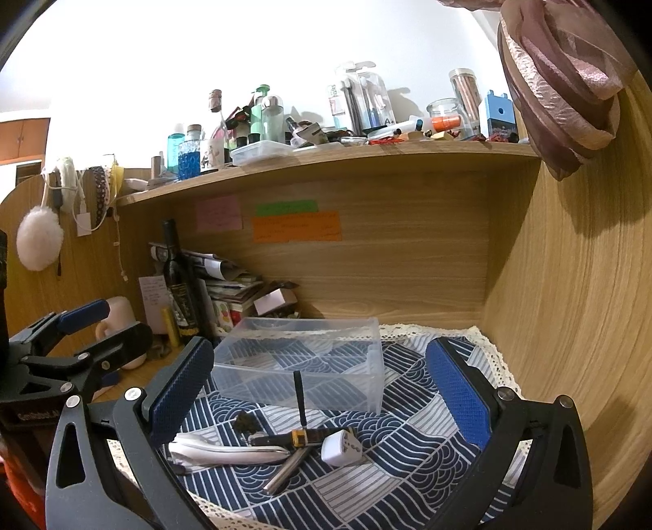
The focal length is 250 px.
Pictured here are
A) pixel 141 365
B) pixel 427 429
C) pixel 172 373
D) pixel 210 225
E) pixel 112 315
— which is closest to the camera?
pixel 172 373

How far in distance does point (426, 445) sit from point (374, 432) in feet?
0.234

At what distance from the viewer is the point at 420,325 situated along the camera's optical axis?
1.702 feet

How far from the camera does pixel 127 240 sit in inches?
18.08

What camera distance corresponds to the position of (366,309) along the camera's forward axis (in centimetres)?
54.7

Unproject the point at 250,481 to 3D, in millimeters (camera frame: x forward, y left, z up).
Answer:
(202, 78, -238)

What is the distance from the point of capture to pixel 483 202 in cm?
41.2

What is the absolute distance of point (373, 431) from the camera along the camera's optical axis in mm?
274

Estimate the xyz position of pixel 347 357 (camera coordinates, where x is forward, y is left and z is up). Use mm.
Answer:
(447, -52, -162)

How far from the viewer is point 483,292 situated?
0.458m

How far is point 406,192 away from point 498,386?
390mm

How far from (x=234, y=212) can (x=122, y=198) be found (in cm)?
27.8

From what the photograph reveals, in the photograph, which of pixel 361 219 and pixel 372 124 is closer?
pixel 372 124

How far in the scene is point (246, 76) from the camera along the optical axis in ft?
1.594

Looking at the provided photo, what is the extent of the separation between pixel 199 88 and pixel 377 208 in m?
0.615

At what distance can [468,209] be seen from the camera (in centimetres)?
42.6

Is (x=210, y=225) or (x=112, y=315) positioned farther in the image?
(x=210, y=225)

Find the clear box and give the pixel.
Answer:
[302, 363]
